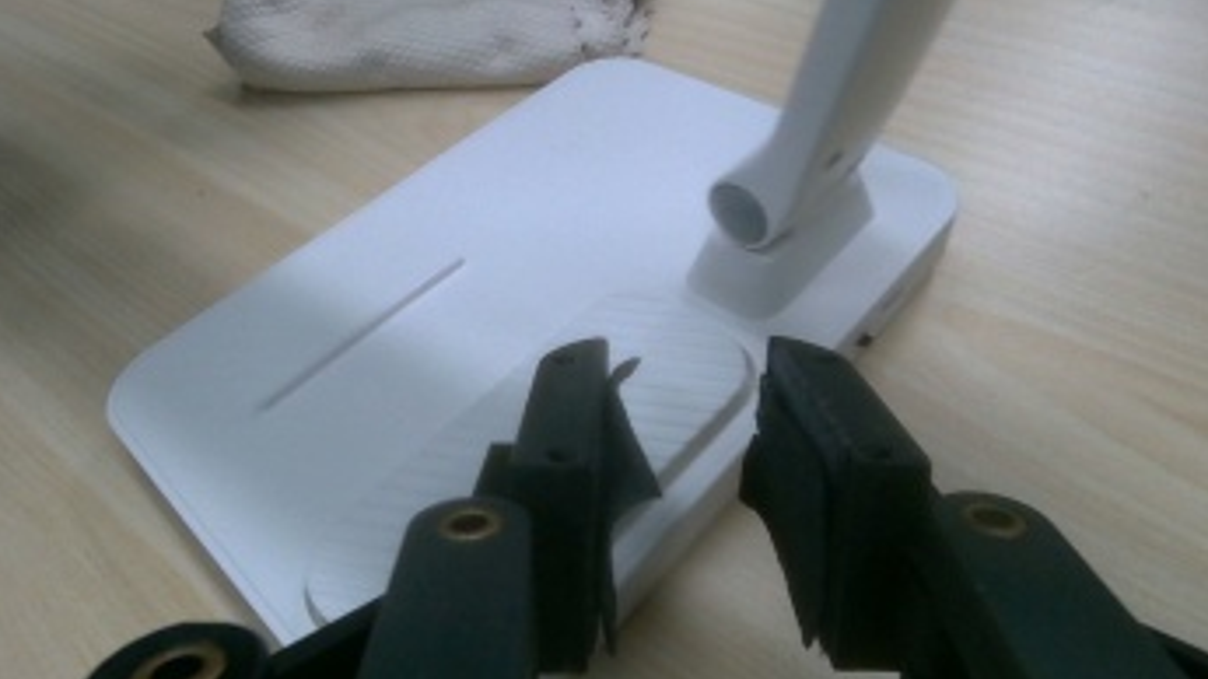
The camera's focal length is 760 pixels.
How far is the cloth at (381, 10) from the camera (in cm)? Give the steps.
Actual size: about 14.2 cm
Opposite edges: (225, 10), (649, 10)
Apparent size = 649 - 225 = 424 px
Distance from the camera = focal length * actual size / apparent size = 760 * 14.2 / 424 = 25.5 cm
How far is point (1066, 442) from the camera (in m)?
0.16
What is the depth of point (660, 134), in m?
0.21
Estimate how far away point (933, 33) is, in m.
0.12
